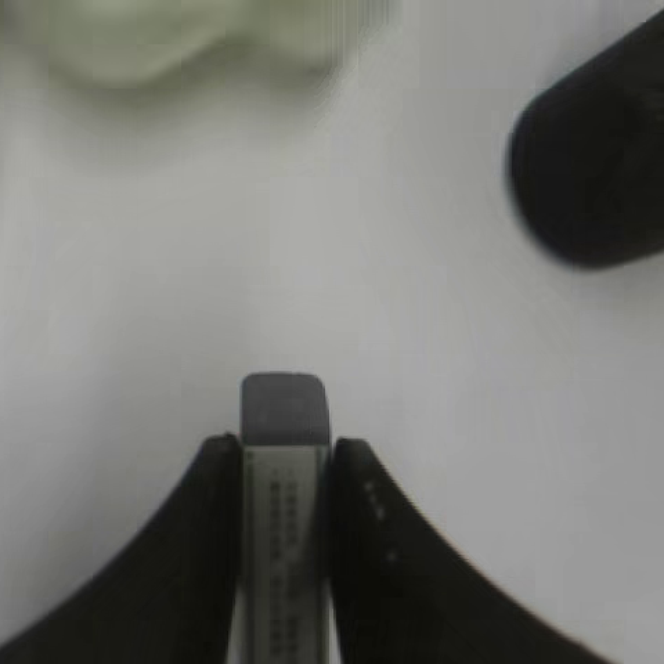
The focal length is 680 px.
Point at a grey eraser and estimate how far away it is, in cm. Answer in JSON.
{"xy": [282, 484], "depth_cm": 10.5}
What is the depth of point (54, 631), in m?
0.066
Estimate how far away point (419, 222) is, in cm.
28.1
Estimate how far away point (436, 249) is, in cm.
28.1
